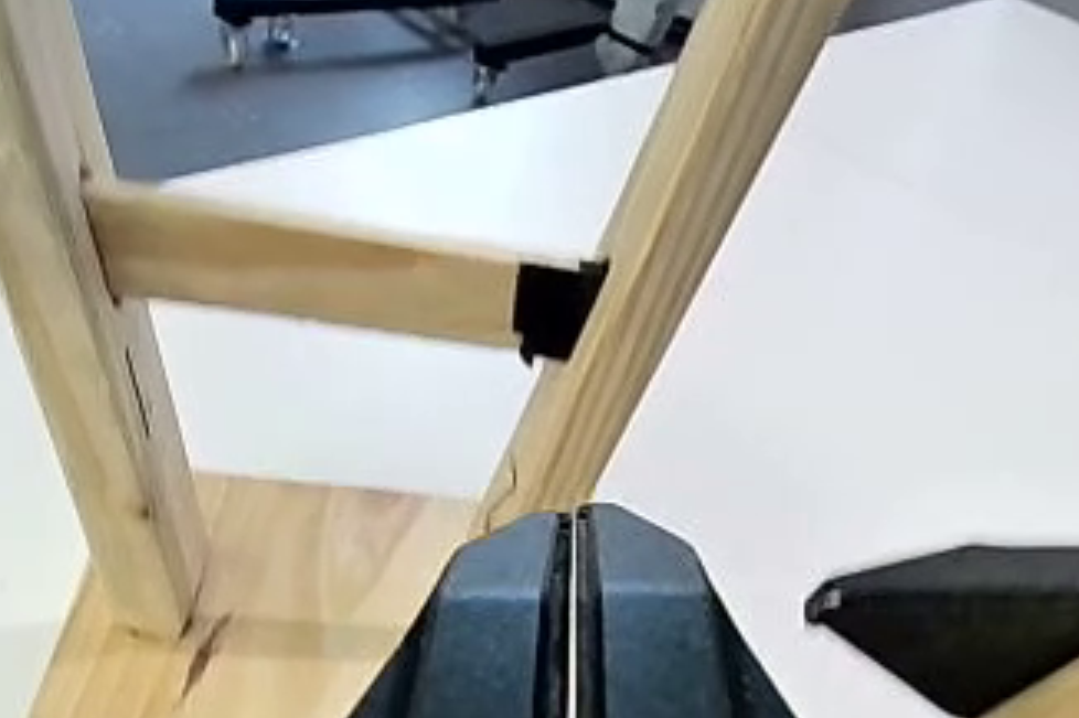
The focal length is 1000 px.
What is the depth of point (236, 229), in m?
0.216
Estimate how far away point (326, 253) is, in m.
0.219
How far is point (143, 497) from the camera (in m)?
0.255
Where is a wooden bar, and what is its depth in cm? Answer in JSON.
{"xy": [656, 279], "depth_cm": 21.3}
